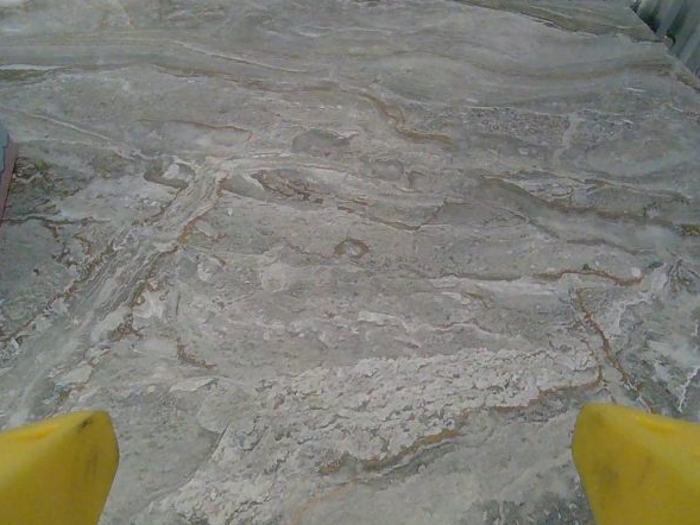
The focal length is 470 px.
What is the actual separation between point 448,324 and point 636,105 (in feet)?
0.671

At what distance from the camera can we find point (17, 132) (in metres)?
0.247

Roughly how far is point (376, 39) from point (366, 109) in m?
0.080

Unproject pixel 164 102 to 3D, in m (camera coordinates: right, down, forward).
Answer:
(-0.108, -0.093, 0.266)

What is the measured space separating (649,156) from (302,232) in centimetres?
19.4

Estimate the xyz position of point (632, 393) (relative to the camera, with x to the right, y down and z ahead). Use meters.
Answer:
(0.102, 0.047, 0.169)

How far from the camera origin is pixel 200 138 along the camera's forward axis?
0.249m

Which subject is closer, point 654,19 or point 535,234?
point 535,234

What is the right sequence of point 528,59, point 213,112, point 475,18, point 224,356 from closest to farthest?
point 224,356 < point 213,112 < point 528,59 < point 475,18

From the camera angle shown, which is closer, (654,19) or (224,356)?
(224,356)

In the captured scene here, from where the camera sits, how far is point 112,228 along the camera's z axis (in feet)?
0.690

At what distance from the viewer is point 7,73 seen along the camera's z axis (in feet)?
0.913

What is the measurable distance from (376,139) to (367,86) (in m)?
0.052

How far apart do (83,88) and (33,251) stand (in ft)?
0.405

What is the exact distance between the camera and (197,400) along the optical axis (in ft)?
0.534

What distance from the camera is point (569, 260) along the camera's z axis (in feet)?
0.677

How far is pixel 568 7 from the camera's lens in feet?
1.171

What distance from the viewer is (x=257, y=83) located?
0.922ft

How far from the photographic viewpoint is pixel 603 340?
0.598 ft

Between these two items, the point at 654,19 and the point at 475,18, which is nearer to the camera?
the point at 475,18

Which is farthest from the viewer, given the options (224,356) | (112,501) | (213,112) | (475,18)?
(475,18)

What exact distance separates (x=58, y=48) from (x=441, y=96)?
0.827 feet

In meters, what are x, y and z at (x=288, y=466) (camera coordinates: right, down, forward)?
(-0.020, 0.066, 0.151)
